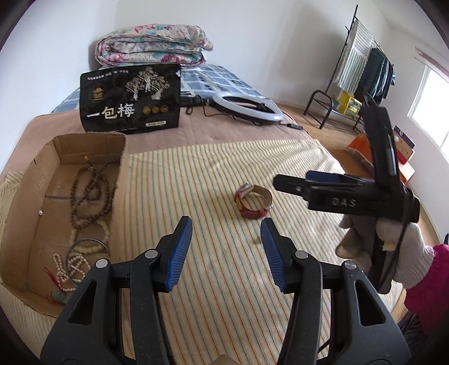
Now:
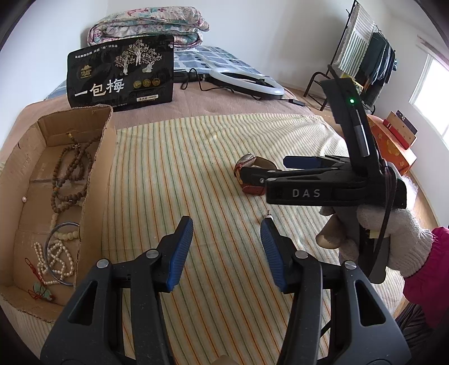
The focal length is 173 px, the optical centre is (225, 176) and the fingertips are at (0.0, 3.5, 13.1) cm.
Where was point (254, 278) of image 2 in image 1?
[249, 289]
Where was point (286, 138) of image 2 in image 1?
[283, 165]
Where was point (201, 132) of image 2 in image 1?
[205, 160]
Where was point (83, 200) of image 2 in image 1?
[105, 220]
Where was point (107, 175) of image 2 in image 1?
[123, 198]
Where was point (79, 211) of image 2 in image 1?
[99, 229]
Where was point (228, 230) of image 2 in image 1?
[228, 248]
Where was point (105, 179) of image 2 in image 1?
[121, 201]
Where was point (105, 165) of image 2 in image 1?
[121, 189]
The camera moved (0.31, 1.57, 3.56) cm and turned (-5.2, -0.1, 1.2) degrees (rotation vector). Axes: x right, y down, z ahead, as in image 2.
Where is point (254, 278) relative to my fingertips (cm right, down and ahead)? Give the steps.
In image 1: (249, 289)
Lens distortion: too large to triangulate
Depth ≈ 15.3 cm
Right of the camera ≈ 2.9 cm
Down from the camera ≈ 10.3 cm
Offset = (right, down, depth) − fingertips = (2.9, 10.3, 15.3) − (0.0, 3.5, 13.1) = (2.9, 6.8, 2.2) cm
If I closed now, would that point be between the fingertips? no
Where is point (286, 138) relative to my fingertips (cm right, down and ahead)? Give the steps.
In image 1: (283, 165)
Lens distortion: too large to triangulate
Depth ≈ 32.3 cm
Right of the camera ≈ 12.3 cm
Down from the camera ≈ -7.5 cm
Offset = (right, down, depth) − fingertips = (12.3, -7.5, 32.3) − (0.0, 3.5, 13.1) = (12.3, -11.0, 19.2) cm
If I closed now, would that point be between the fingertips? no
